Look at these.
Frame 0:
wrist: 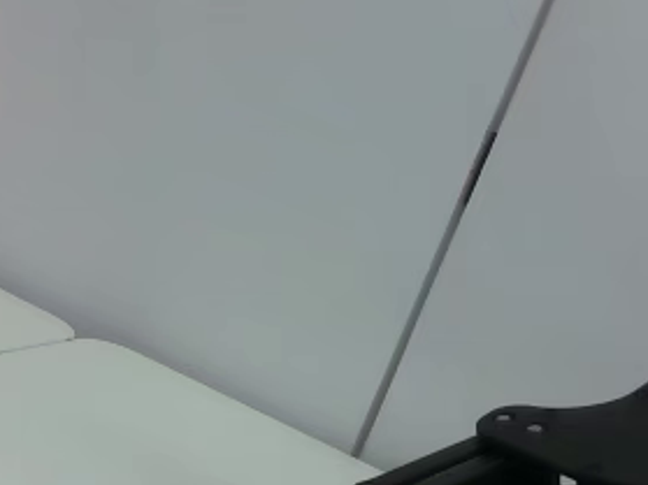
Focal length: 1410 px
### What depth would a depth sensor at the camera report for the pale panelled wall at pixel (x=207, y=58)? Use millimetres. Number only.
871

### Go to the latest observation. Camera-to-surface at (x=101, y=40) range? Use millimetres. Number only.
892

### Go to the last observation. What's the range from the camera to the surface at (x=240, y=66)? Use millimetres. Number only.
865

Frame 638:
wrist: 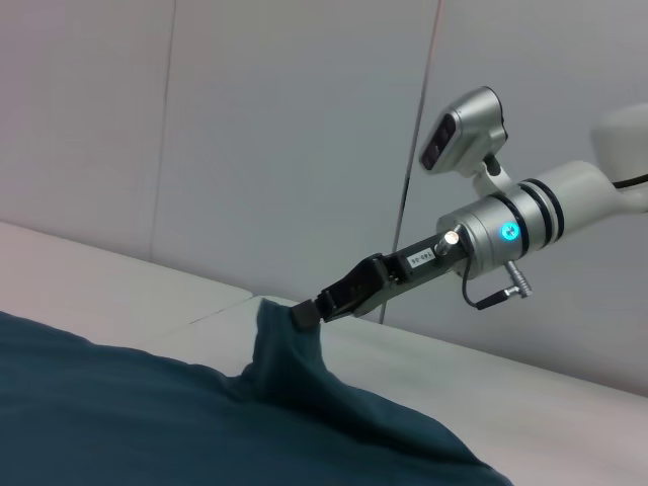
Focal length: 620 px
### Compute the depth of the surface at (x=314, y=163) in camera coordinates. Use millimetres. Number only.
872

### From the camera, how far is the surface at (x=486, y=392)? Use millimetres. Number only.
681

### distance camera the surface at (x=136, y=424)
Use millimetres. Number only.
493

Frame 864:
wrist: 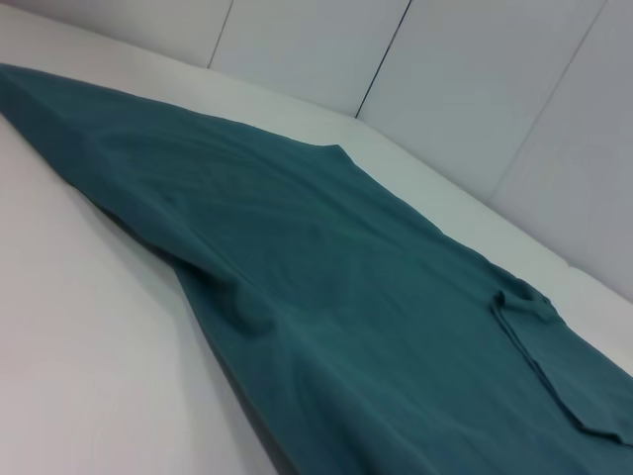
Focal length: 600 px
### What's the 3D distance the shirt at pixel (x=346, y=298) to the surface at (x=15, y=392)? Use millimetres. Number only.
268

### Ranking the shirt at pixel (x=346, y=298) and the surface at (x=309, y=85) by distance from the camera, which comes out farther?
surface at (x=309, y=85)

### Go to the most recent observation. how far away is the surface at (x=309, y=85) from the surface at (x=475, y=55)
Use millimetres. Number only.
329

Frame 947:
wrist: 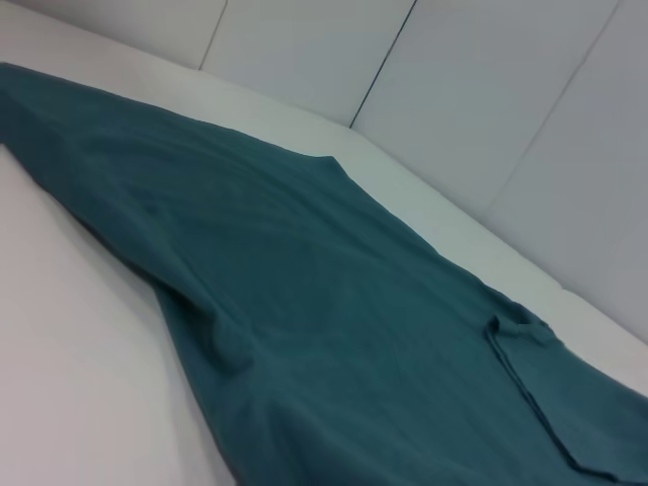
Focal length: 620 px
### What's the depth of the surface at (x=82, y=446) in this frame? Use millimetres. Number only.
261

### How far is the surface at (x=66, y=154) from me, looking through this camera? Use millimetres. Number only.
491

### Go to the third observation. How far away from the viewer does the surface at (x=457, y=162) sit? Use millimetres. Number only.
1167

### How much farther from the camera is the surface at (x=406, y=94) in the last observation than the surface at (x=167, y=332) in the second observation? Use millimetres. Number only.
556

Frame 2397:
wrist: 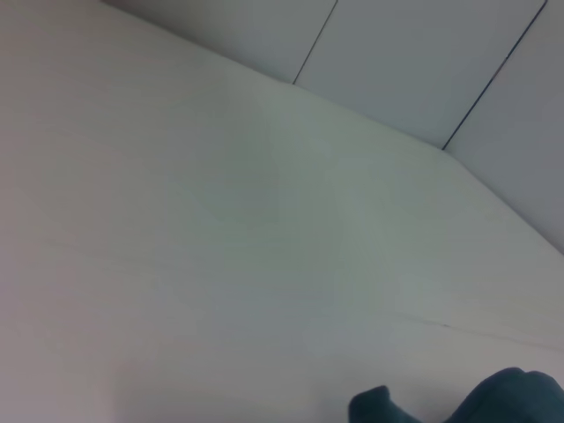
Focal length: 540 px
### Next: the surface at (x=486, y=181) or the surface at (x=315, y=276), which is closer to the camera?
surface at (x=315, y=276)

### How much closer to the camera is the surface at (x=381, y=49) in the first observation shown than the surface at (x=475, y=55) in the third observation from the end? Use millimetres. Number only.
312

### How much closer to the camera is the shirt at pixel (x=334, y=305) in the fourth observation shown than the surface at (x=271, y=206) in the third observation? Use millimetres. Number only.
104

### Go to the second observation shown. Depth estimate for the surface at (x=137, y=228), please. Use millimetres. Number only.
998

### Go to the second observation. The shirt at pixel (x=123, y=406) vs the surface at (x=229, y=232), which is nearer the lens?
shirt at pixel (x=123, y=406)

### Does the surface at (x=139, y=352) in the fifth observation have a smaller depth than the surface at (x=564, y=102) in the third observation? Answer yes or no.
Yes.

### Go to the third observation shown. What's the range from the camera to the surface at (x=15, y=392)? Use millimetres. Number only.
261

